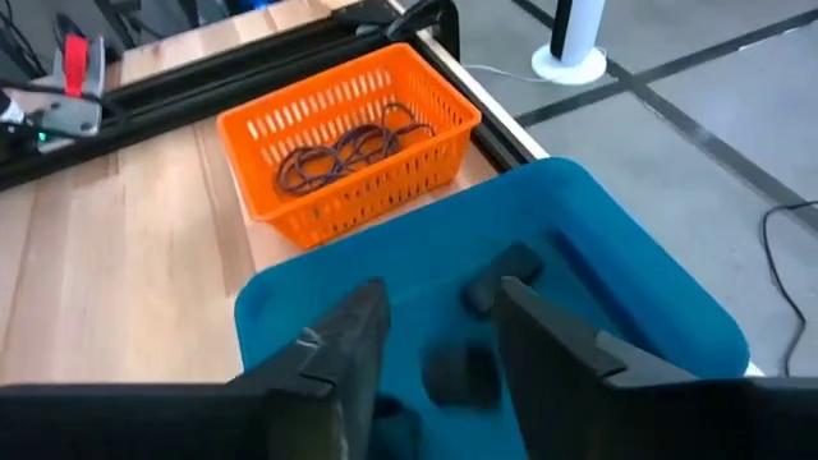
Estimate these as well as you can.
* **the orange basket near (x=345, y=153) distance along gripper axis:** 0.228 metres
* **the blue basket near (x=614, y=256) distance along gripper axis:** 0.096 metres
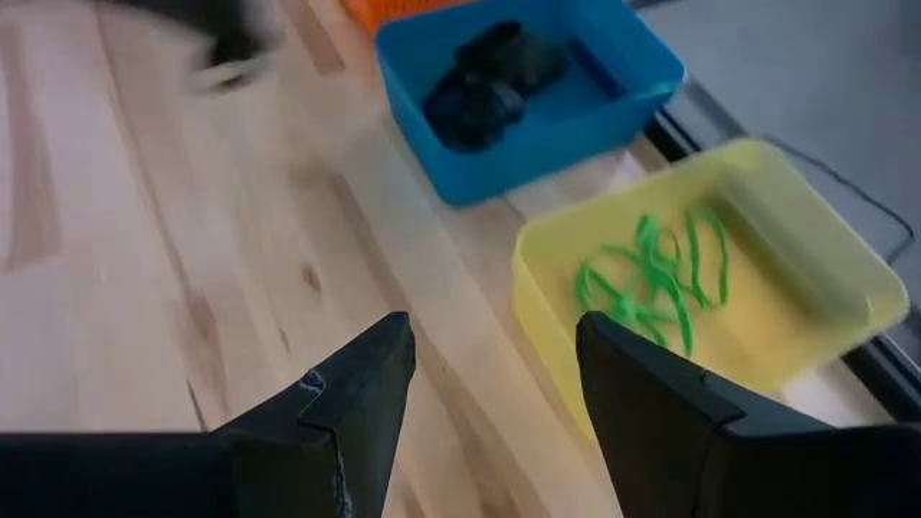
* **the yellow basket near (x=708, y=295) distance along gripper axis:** 0.181 metres
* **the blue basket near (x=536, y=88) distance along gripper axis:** 0.302 metres
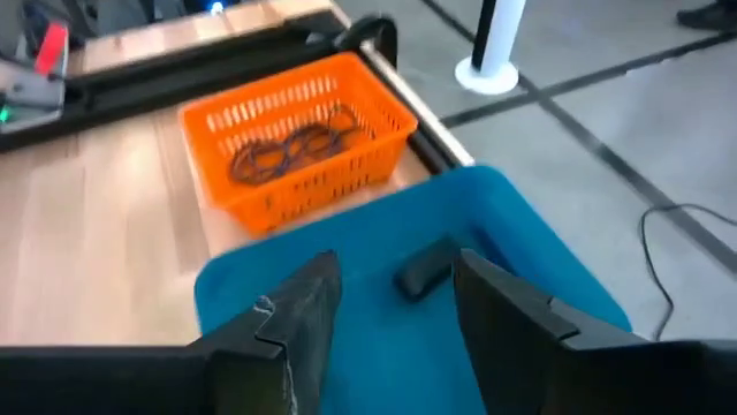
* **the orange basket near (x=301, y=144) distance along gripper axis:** 0.233 metres
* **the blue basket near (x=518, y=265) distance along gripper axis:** 0.109 metres
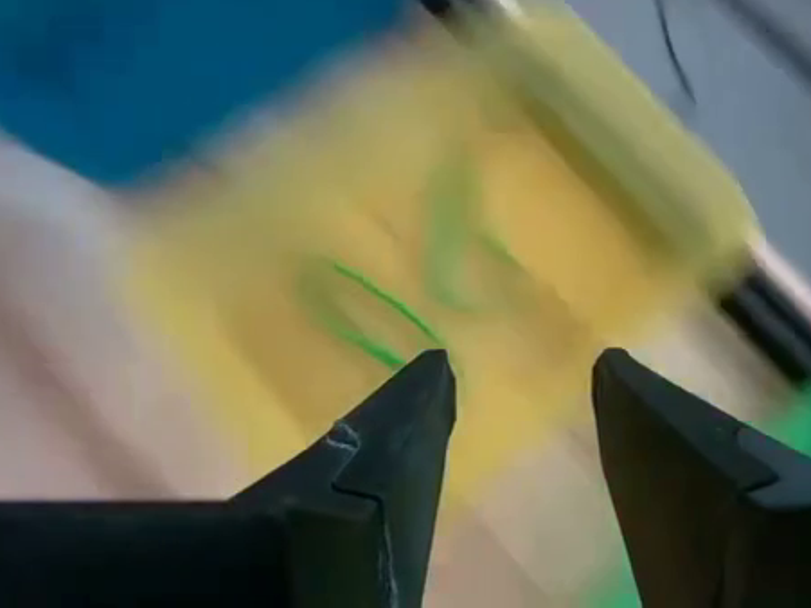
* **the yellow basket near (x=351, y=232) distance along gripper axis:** 0.153 metres
